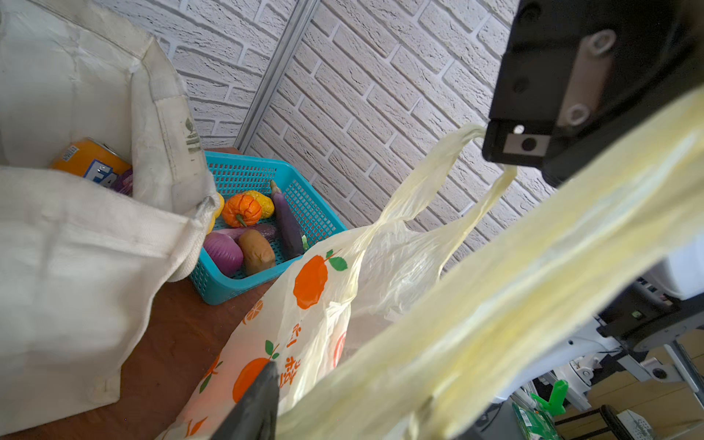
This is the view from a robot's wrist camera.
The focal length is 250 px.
Q1. closer one? the cream canvas tote at column 76, row 248 / the orange soda can at column 87, row 160
[1] the orange soda can
[2] the cream canvas tote
A1. 2

Q2. How far is the spot at pixel column 489, row 138 from me, looking through this camera?
[1] 4.9 inches
[2] 2.4 inches
A2. 1

Q3. From the camera, how far is the spot at pixel column 487, row 151?
[1] 5.0 inches
[2] 19.9 inches
[3] 2.5 inches
[4] 10.0 inches
A3. 1

Q4. Tell me the distance between the camera and the spot at pixel column 58, row 150.
[1] 12.4 inches
[2] 1.6 inches
[3] 3.2 inches
[4] 6.2 inches
A4. 1

Q5. which of the spot at pixel column 137, row 186 and the spot at pixel column 406, row 110 does the camera see from farther away
[1] the spot at pixel column 137, row 186
[2] the spot at pixel column 406, row 110
A5. 2

Q6. Judge whether the spot at pixel column 458, row 63 lies more than 10 inches away from the camera.
[1] No
[2] Yes
A6. 2

Q7. In this picture, how far from the camera is the spot at pixel column 521, row 64?
[1] 1.3 inches
[2] 4.2 inches
[3] 2.3 inches
[4] 0.7 inches
A7. 2

